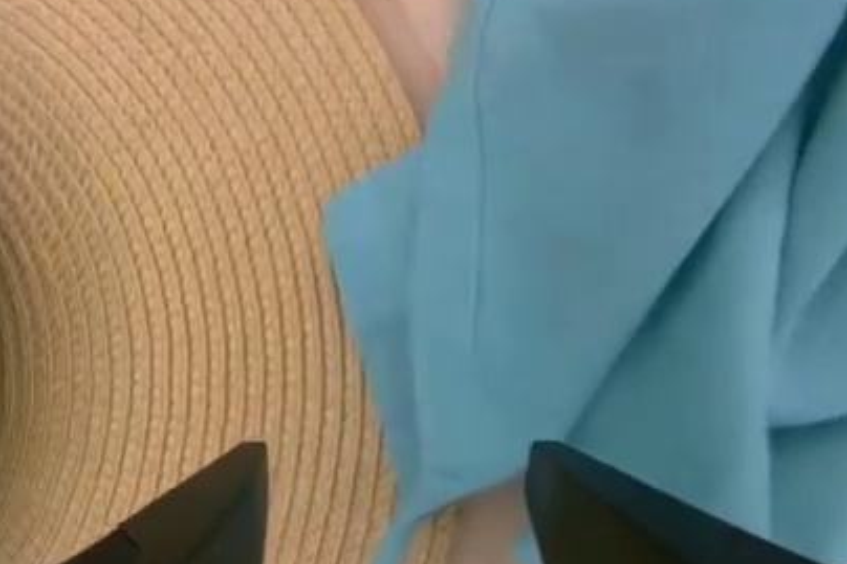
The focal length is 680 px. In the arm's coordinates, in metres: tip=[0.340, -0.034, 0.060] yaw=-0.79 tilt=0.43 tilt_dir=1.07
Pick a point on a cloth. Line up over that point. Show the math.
Cloth: pixel (667, 261)
Spot straight below the gripper: (406, 436)
Gap right in the picture: about 0.061 m
Gap up in the picture: about 0.041 m
Picture right, in the arm's axes = (cos(yaw), sin(yaw)) = (cos(-0.79), sin(-0.79)) = (0.704, -0.710)
Picture up, in the arm's axes = (-sin(yaw), cos(yaw)) = (0.710, 0.704)
Move = gap right * picture right + gap up * picture up = 0.061 * (0.704, -0.710) + 0.041 * (0.710, 0.704) = (0.072, -0.014) m
Goal = tip + move = (0.340, -0.034) + (0.072, -0.014) = (0.412, -0.048) m
Distance to move = sqrt(0.072^2 + (-0.014)^2) = 0.073 m
Lined up already (within 0.02 m)? 0.073 >= 0.02, so no
